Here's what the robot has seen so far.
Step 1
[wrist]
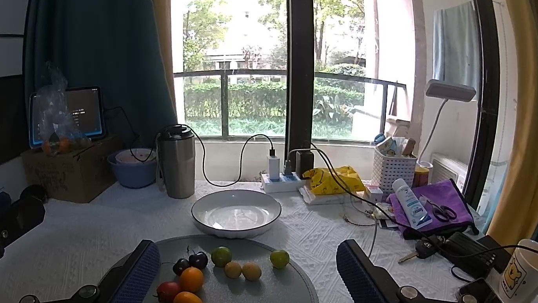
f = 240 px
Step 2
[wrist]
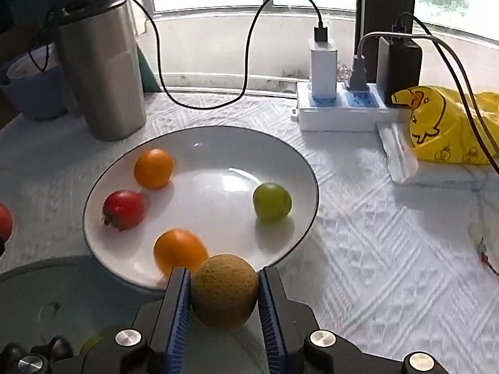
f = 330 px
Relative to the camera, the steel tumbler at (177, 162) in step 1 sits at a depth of 21.6 inches.
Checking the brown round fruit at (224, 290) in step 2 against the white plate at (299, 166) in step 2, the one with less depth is the brown round fruit.
